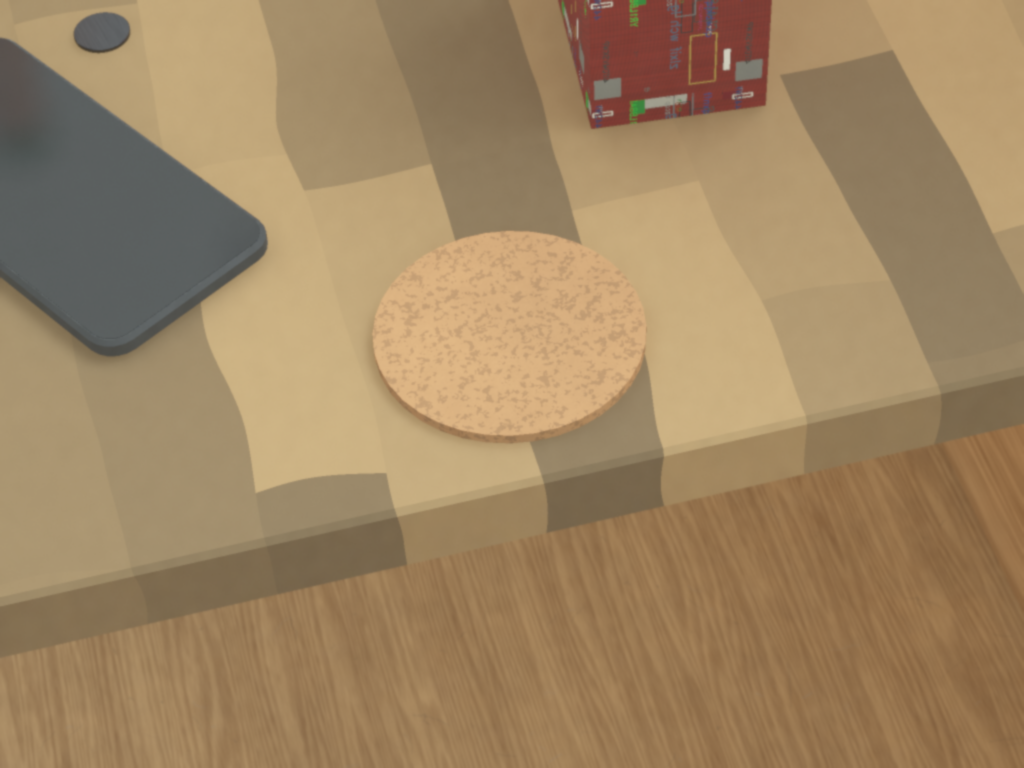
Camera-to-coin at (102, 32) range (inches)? 36.9
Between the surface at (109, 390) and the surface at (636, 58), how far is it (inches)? 8.5
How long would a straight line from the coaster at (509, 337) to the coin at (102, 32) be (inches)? 8.7
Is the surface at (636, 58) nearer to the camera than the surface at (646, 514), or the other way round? surface at (636, 58)
